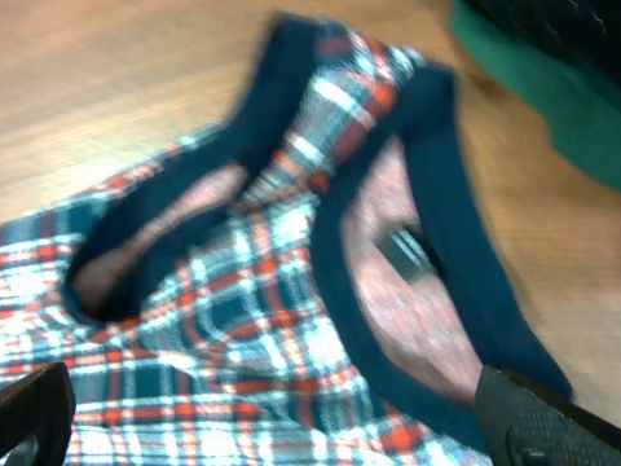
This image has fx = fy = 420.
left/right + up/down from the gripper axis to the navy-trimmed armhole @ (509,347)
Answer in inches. Right by 4.0 inches and down by 2.1 inches
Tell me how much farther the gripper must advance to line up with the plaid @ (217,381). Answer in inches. 4.3 inches
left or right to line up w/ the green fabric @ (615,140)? Right
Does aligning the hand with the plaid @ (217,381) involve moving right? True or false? False
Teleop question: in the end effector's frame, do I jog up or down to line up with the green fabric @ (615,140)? Up
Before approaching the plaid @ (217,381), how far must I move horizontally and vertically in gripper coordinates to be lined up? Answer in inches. Left by 1.5 inches and down by 4.1 inches
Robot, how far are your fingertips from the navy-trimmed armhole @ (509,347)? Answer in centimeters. 13.8 centimeters
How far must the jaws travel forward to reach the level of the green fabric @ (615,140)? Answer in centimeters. 10.0 centimeters
